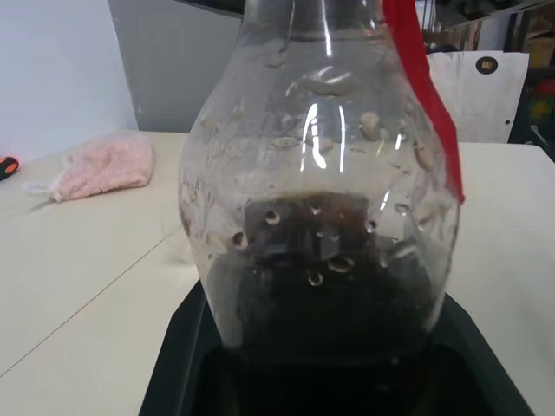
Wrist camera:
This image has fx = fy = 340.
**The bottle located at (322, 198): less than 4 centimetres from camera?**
no

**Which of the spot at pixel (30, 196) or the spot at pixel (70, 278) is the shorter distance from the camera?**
spot at pixel (70, 278)

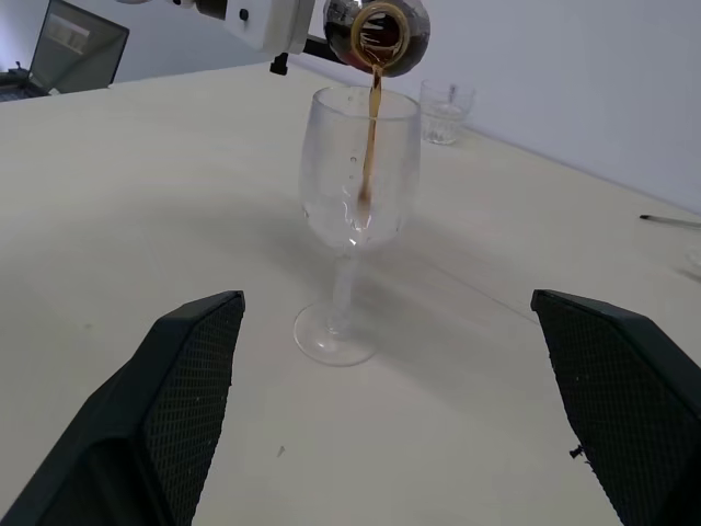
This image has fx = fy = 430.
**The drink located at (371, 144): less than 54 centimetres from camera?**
yes

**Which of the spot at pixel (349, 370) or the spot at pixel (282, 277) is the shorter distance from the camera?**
spot at pixel (349, 370)

